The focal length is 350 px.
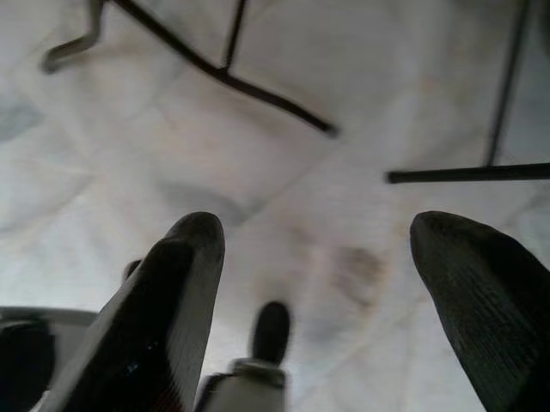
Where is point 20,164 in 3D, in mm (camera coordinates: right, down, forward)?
(-575, -87, 772)

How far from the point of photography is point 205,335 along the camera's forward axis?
0.080 m

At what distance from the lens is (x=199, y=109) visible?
0.766 metres

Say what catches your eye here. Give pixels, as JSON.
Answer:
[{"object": "floor", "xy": [283, 171]}]

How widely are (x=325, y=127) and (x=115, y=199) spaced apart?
1.528ft

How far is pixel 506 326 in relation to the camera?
0.062 metres

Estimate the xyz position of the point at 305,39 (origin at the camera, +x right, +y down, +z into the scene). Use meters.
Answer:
(0.070, -0.385, 0.814)

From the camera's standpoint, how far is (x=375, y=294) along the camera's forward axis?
647mm

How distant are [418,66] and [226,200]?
0.548 meters

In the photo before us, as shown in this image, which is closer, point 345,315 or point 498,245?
point 498,245

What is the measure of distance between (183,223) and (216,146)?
2.216 feet

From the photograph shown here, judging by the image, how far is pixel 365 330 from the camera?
0.641 meters

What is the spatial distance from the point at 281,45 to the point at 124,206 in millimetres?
507

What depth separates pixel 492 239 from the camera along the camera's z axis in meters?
0.073

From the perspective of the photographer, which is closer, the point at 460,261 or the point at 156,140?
the point at 460,261

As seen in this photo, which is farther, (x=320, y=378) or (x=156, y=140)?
(x=156, y=140)

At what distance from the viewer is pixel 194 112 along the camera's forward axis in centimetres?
76.5

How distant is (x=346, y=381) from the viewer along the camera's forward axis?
24.96 inches
